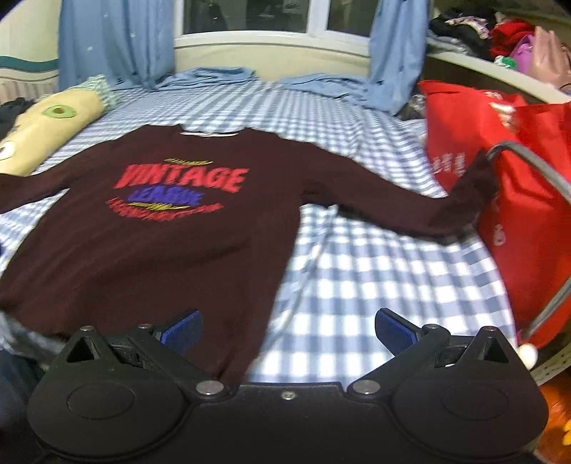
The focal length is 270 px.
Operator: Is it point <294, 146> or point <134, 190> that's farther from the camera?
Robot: point <294, 146>
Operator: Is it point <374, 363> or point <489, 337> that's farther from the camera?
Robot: point <374, 363>
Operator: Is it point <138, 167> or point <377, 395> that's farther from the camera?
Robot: point <138, 167>
